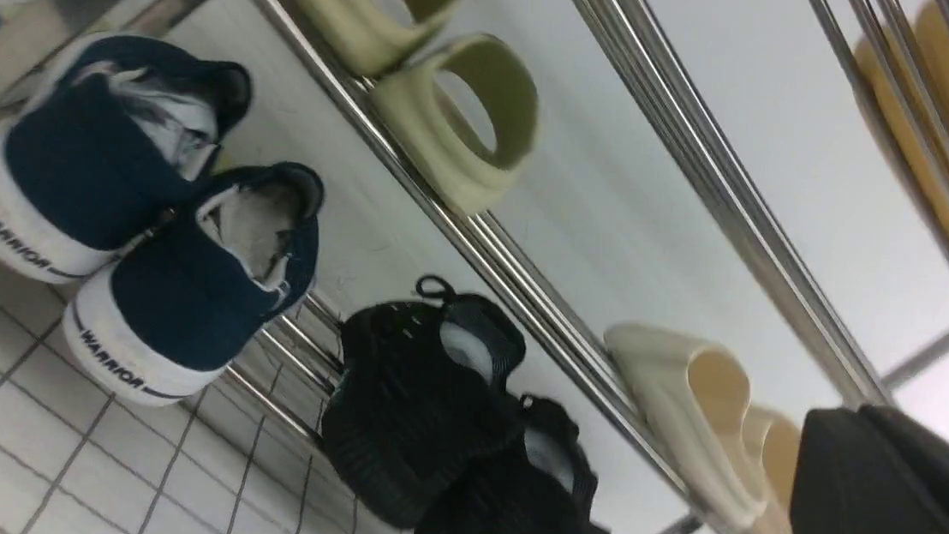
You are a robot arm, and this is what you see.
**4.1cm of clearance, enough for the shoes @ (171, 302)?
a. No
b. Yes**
a. No

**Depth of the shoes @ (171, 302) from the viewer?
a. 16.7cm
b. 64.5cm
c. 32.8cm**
c. 32.8cm

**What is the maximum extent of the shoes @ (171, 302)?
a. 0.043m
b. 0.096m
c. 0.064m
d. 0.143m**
d. 0.143m

